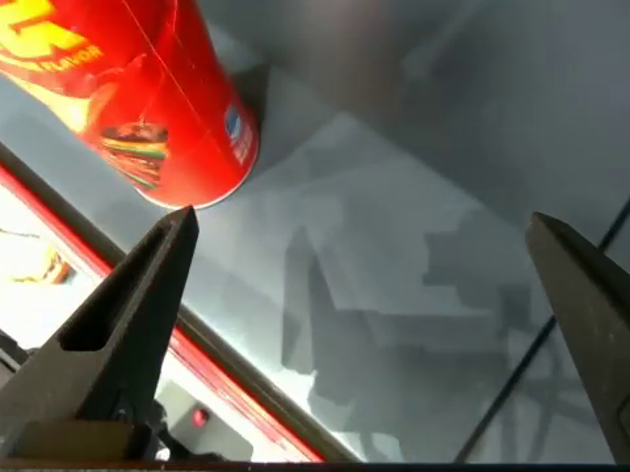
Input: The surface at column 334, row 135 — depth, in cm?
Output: 21.7 cm.
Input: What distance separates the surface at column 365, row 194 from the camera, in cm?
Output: 20.7 cm.
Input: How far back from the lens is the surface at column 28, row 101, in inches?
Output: 9.5 in.
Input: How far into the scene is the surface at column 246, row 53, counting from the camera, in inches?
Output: 9.2 in.
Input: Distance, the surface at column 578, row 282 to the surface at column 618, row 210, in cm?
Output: 13.2 cm.
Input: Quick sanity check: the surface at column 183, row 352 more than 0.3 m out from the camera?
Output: No.
